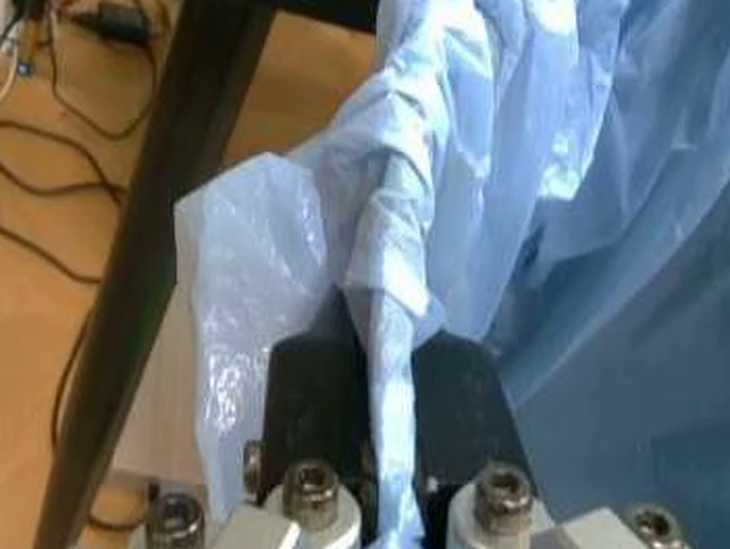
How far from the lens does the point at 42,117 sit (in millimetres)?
1098

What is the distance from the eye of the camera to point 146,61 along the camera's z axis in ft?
4.179

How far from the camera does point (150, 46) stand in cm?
129.7

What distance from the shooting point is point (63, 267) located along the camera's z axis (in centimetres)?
98.6

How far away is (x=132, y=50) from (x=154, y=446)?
0.648m

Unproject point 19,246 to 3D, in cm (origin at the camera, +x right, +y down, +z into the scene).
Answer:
(-51.4, -3.1, 96.5)

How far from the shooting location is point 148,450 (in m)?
0.868

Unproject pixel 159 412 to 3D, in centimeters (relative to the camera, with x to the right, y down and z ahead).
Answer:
(-28.3, 14.3, 90.0)

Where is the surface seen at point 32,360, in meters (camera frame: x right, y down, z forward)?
(-0.461, 0.090, 0.894)

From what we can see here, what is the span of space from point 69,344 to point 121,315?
0.568m

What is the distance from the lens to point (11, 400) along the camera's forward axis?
856 millimetres

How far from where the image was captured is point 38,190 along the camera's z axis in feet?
3.369

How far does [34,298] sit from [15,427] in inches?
6.30

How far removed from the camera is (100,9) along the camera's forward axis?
4.107ft

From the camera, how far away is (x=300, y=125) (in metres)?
1.390
